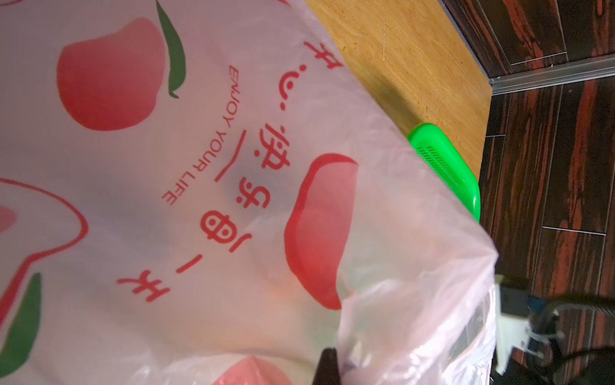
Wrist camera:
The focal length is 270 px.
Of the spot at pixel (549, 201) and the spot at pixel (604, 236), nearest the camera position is the spot at pixel (604, 236).
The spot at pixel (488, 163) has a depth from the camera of 70.6 cm.
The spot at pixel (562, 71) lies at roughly 59.9 cm from the camera.
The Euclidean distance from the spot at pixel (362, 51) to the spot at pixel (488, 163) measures 56.1 cm.
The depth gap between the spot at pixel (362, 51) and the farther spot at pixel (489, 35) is 20.3 cm.
